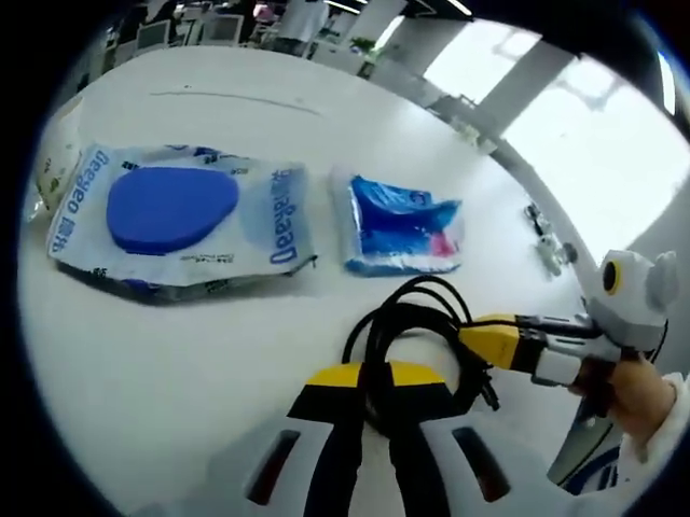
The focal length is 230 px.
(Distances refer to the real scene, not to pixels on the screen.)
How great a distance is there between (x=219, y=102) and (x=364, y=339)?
0.33 metres

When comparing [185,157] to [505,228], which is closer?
[185,157]

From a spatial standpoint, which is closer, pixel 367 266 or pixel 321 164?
pixel 367 266

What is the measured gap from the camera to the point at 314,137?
0.785 ft

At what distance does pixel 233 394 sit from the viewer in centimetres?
8.4

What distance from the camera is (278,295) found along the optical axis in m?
0.12

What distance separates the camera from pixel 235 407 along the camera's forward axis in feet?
0.27

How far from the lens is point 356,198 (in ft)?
0.52

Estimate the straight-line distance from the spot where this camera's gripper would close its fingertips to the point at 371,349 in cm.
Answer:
0.8

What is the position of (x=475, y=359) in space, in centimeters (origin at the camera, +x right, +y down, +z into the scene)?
(8.9, 7.7, 16.0)

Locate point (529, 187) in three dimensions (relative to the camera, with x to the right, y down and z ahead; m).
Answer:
(1.564, -0.734, 1.698)

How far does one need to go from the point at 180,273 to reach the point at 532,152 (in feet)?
8.63

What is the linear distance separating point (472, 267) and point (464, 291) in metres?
0.05

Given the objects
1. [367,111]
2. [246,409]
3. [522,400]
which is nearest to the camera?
[246,409]

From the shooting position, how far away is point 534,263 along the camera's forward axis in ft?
1.41

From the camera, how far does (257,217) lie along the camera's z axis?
135 millimetres

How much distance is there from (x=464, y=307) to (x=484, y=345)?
1.67 inches

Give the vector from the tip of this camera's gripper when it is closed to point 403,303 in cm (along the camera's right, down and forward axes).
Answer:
(2.8, -2.4, 3.1)

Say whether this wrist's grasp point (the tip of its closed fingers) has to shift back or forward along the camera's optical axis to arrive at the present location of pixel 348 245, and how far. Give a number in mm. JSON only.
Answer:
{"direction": "forward", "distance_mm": 35}

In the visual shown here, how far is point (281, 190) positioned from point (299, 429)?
14.3cm

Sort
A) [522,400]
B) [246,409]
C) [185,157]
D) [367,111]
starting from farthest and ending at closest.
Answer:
[367,111], [522,400], [185,157], [246,409]

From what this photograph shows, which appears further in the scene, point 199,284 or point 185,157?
point 185,157

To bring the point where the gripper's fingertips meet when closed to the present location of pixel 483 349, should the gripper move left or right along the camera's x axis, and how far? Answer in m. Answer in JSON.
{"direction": "right", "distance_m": 0.085}

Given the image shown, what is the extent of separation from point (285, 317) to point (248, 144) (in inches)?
6.78

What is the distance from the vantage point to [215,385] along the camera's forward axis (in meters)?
0.08

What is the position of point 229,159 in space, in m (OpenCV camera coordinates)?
(-0.111, -0.084, 0.146)

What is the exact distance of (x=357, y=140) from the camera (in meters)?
0.29
